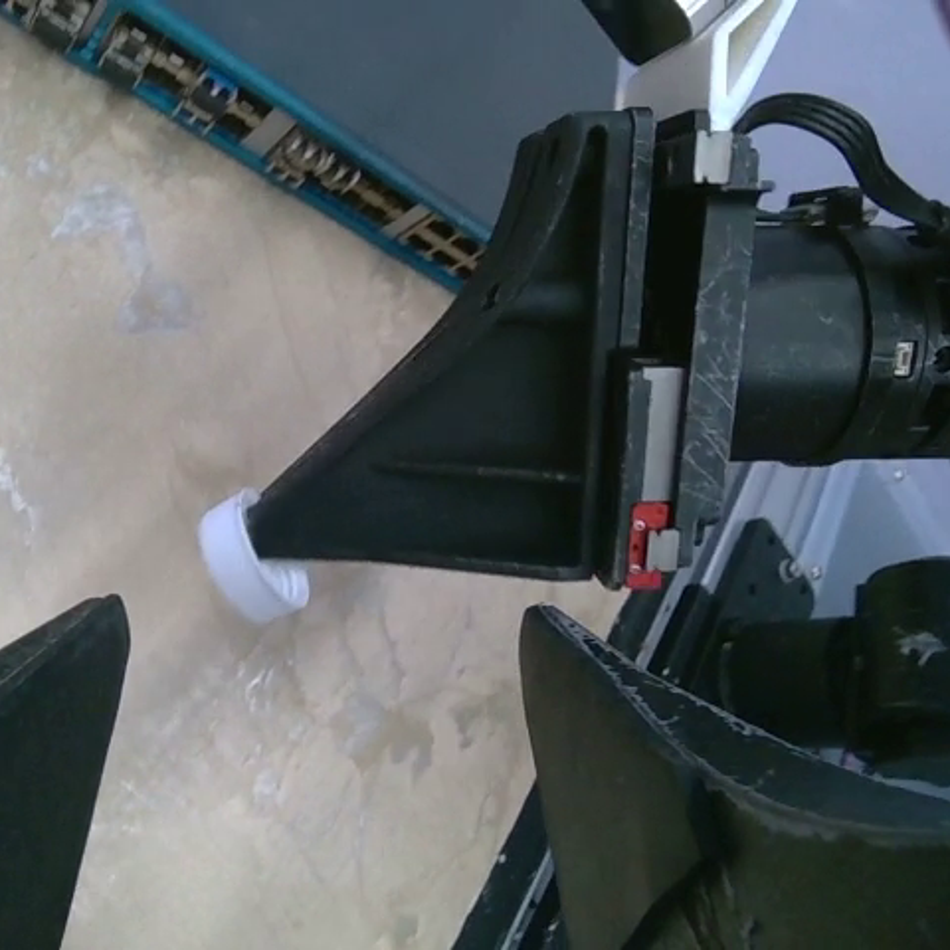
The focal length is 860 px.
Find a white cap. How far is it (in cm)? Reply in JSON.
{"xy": [262, 584], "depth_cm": 19.2}
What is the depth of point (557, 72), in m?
0.403
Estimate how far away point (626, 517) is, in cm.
18.2
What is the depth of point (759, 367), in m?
0.182
